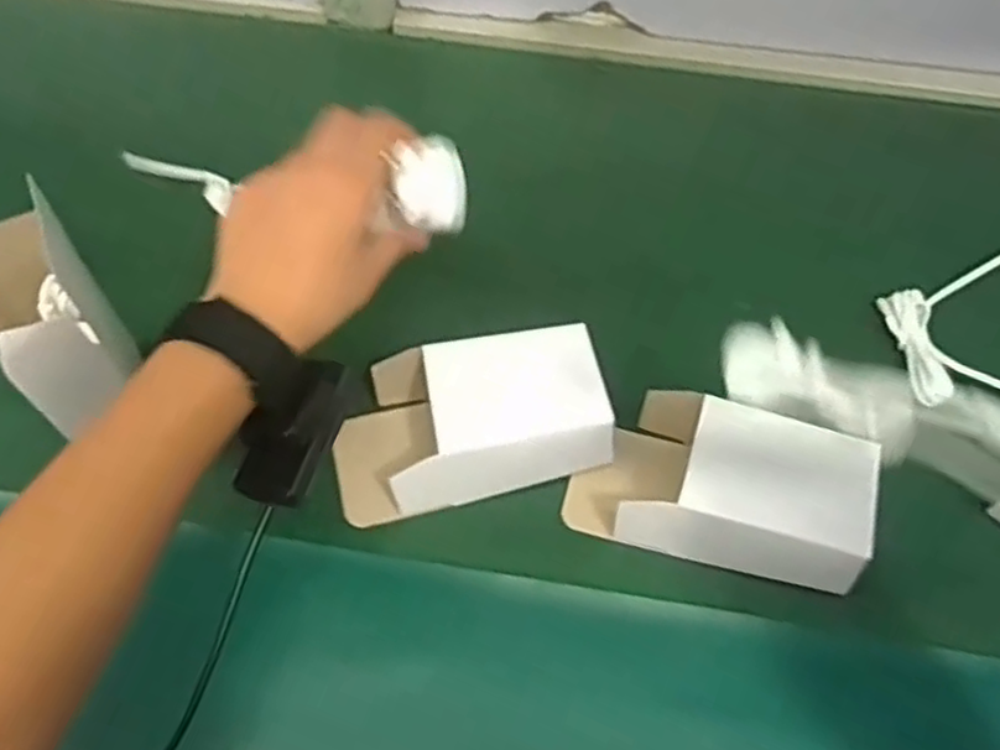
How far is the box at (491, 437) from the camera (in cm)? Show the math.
Edge pixels: (332, 452), (605, 385)
Real size ≈ 14.7 cm
Size in pixels = sqrt((605 - 332)^2 + (452 - 385)^2) = 281 px
Focal length ≈ 840 px
Distance = focal length * real size / size in pixels = 840 * 14.7 / 281 = 43.9 cm
